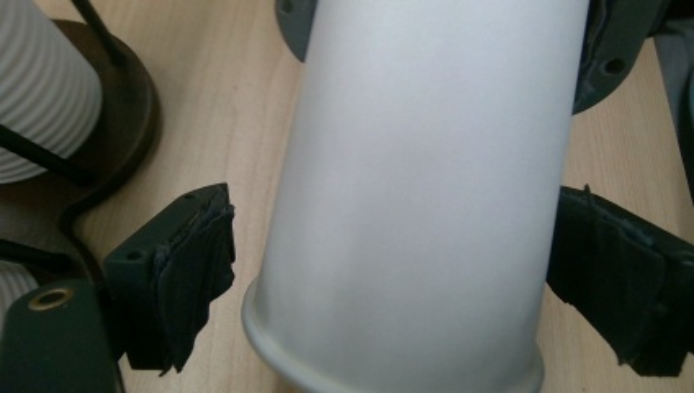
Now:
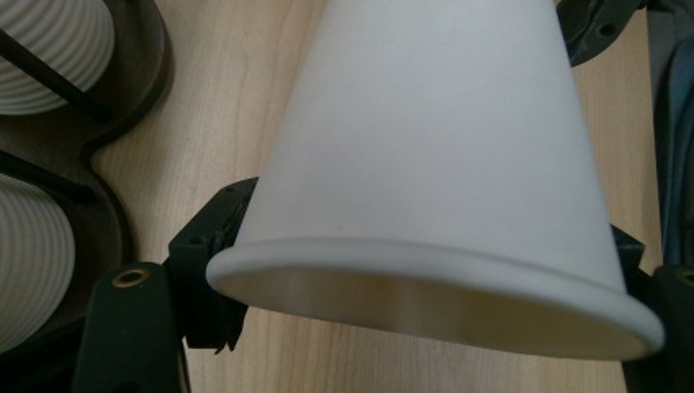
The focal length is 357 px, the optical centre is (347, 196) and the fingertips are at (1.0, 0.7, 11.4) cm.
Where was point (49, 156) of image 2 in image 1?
[29, 224]
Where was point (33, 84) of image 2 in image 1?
[8, 154]
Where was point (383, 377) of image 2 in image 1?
out of view
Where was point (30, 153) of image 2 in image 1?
[7, 223]
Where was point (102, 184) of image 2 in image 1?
[81, 251]
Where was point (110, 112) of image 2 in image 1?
[93, 175]
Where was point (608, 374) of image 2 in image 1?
out of view
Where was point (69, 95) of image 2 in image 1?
[48, 163]
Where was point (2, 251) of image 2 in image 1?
out of view
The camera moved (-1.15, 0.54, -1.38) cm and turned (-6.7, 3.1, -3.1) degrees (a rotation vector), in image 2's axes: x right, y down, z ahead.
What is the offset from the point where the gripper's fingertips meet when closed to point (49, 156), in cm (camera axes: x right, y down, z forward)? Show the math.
Match in image 1: (29, 224)
Lens distortion: small
With the camera's turn undone = (29, 224) rotated by (6.7, -3.1, 3.1) degrees = (-8, 164)
Parallax in x = -8 - 49 = -57 px
Pixels from centre = -8 - 347 = -355 px
Depth = (focal length × move right - pixels from centre × move ahead) / parallax = (357 × (-1.15) - (-355) × (-1.38)) / (-57) = (-410.55 - 489.9) / (-57) = -900.45 / (-57) = 15.8 cm
Right of the camera = (x - centre x) × depth / focal length = (49 - 347) × 15.8 / 357 = -13.2 cm
Down from the camera = (y - centre y) × depth / focal length = (156 - 196) × 15.8 / 357 = -1.8 cm
Offset = (right, down, depth) - fingertips = (-13.2, -1.8, 15.8) - (1.0, 0.7, 11.4) = (-14.2, -2.5, 4.4) cm
Between the fingers? no
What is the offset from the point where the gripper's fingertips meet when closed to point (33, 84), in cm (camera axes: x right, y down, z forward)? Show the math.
Match in image 1: (8, 154)
Lens distortion: small
With the camera's turn undone = (8, 154) rotated by (6.7, -3.1, 3.1) degrees = (-36, 87)
Parallax in x = -36 - 33 = -69 px
Pixels from centre = -36 - 347 = -383 px
Depth = (focal length × move right - pixels from centre × move ahead) / parallax = (357 × (-1.15) - (-383) × (-1.38)) / (-69) = (-410.55 - 528.54) / (-69) = -939.09 / (-69) = 13.6 cm
Right of the camera = (x - centre x) × depth / focal length = (33 - 347) × 13.6 / 357 = -12.0 cm
Down from the camera = (y - centre y) × depth / focal length = (84 - 196) × 13.6 / 357 = -4.3 cm
Offset = (right, down, depth) - fingertips = (-12.0, -4.3, 13.6) - (1.0, 0.7, 11.4) = (-13.0, -5.0, 2.2) cm
Between the fingers? no
